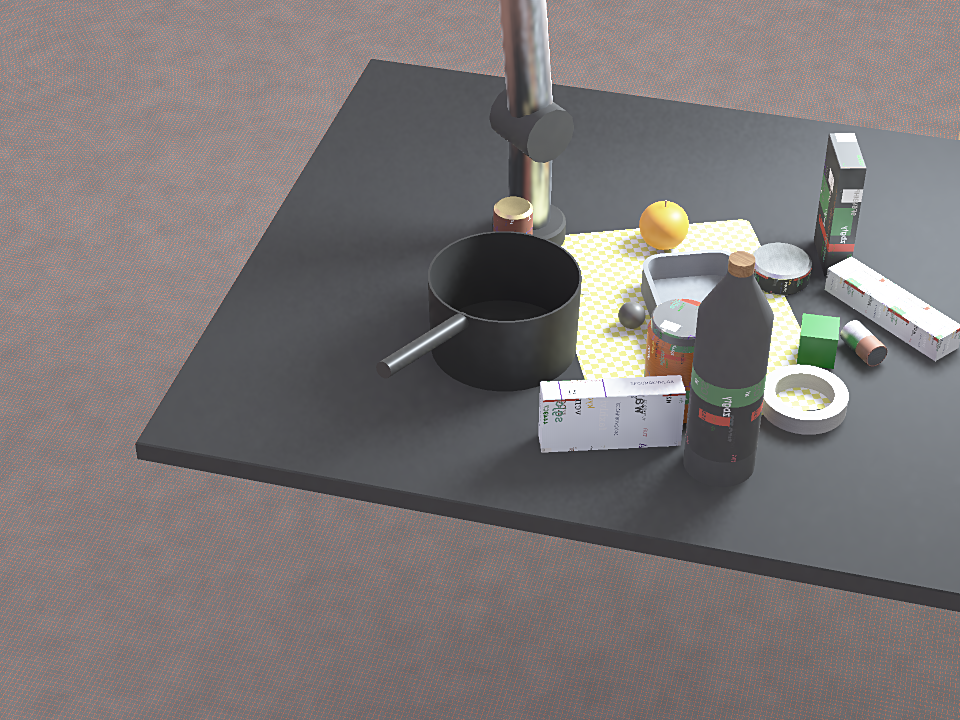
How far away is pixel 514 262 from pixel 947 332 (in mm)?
580

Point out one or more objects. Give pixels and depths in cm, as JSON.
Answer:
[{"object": "box", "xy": [893, 308], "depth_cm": 252.7}, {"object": "ball", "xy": [631, 315], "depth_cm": 252.4}]

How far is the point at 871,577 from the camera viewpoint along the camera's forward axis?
2188 mm

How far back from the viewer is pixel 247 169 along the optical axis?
14.360ft

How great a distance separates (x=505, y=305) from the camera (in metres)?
2.582

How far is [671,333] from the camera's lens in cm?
231.4

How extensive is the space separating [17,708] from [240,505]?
0.584 metres

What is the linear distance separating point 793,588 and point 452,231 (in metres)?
1.035

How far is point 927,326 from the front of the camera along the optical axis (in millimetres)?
2496

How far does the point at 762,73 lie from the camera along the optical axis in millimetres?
4733

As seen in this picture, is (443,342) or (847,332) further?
(847,332)

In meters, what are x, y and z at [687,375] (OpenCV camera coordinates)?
(0.257, 0.019, 2.340)

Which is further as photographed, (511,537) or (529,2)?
(511,537)

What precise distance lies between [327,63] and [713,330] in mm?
2763

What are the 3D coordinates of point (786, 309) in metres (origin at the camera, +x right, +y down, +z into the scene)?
(0.419, -0.069, 2.585)

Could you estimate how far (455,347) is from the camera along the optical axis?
2.427 metres

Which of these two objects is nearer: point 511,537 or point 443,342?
point 443,342

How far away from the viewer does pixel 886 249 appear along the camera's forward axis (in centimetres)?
269.8
